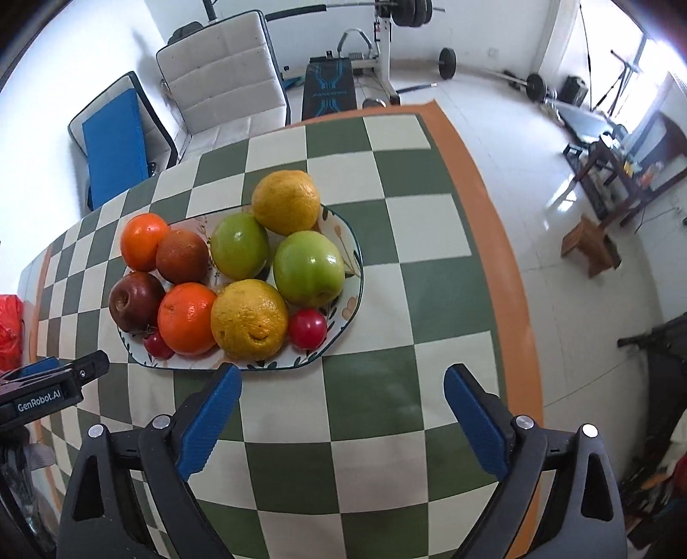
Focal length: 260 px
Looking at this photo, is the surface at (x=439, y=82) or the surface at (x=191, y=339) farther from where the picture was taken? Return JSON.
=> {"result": "surface at (x=439, y=82)"}
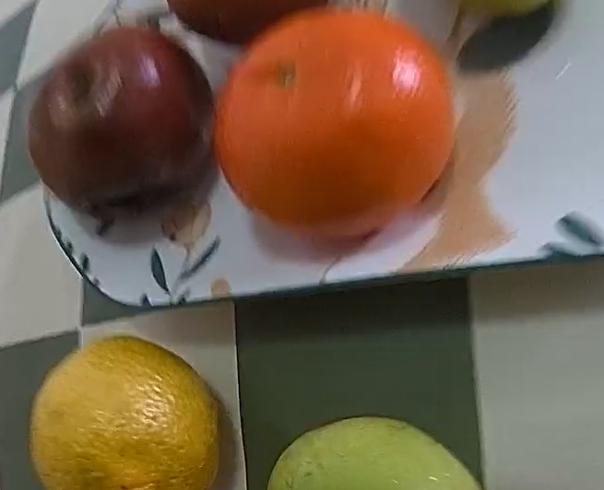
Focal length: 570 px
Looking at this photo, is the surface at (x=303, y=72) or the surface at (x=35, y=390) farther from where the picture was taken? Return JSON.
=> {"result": "surface at (x=35, y=390)"}
